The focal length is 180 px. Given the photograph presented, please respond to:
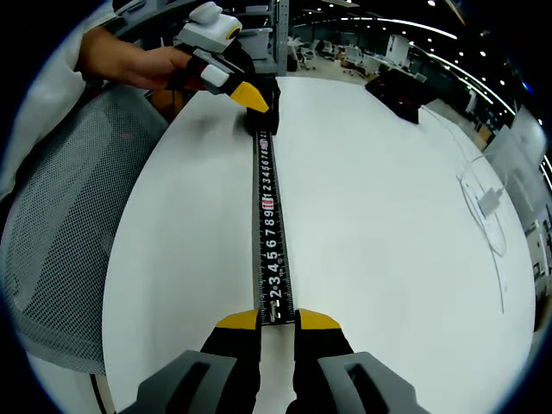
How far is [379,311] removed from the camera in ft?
0.420

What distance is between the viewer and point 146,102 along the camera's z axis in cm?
23.0

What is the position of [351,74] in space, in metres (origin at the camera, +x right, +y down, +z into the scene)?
(1.565, -3.135, 2.746)

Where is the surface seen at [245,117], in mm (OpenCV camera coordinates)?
(-58, -179, 278)

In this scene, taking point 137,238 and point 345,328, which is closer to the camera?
point 345,328

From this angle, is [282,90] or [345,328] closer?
[345,328]

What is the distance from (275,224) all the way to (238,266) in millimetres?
48

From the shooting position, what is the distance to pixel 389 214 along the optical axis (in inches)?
7.09

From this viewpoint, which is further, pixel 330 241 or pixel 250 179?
pixel 250 179

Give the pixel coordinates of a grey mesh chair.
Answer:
(60, 259)

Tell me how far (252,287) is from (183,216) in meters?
0.104

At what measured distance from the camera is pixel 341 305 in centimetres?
13.3

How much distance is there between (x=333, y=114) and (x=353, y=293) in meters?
0.310

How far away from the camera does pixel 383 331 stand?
4.65 inches

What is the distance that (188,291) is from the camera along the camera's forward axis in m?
0.135

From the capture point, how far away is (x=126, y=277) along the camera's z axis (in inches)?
5.27

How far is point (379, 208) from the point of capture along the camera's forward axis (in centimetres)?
18.4

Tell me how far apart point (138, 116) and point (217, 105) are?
170 millimetres
